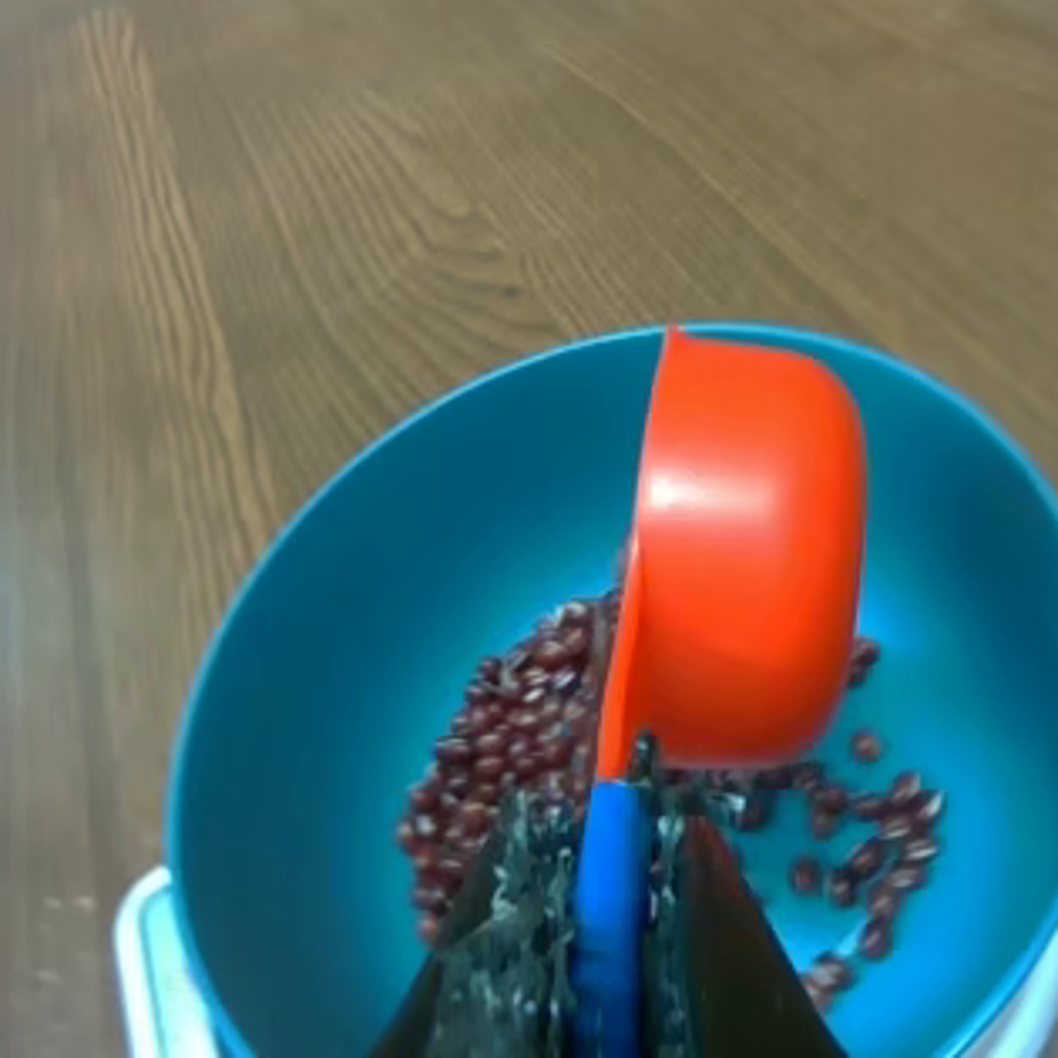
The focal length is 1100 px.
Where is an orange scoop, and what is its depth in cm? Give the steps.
Location: (754, 478)
Edges: (712, 767), (777, 349)
Size in the image = √((777 − 712)² + (767 − 349)²) = 423 px
Physical size ≈ 5.5 cm
Distance = focal length × physical size / size in the image = 1100 × 5.5 / 423 = 14.3 cm
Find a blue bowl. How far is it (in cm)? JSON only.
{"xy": [461, 529], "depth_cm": 26.0}
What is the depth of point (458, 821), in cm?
23.7
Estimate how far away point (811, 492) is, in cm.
13.2
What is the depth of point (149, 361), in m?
0.473
